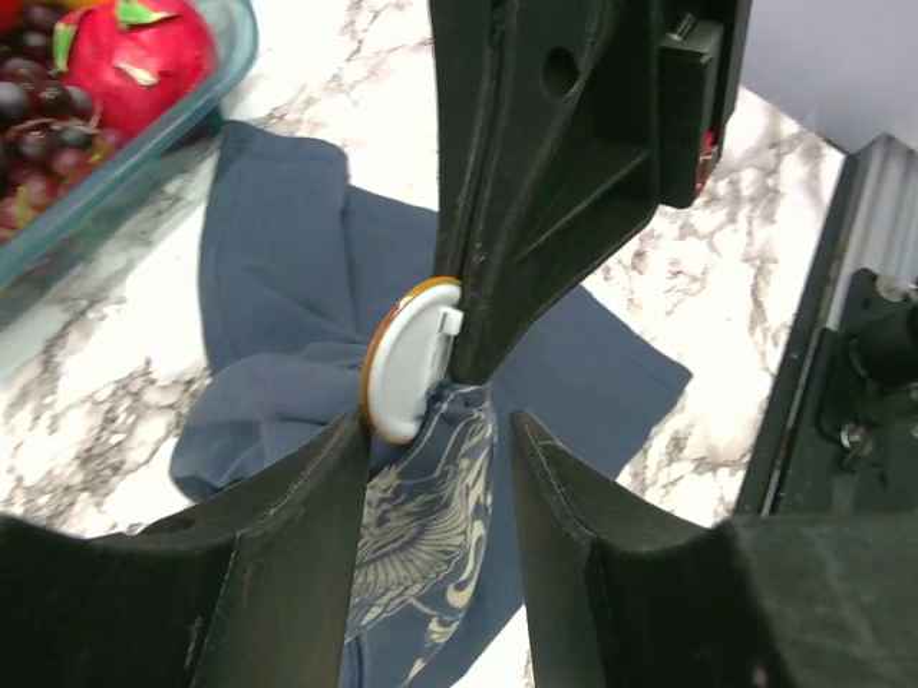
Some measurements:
Is it more than 60 centimetres in a straight line from the gripper's fingertips to the red fruit @ (135, 53)? Answer yes or no.
Answer: No.
Tell me if the dark blue garment @ (307, 254) is on the left or right side of the fingertips as seen in the image.
Answer: left
With respect to the picture, does the red fruit @ (135, 53) head down or up to reach the dark blue garment @ (307, 254)?
Answer: down
Would the fingertips end up short of the dark blue garment @ (307, 254) if the gripper moved forward exactly 50 centimetres? Answer yes or no.
Answer: No.
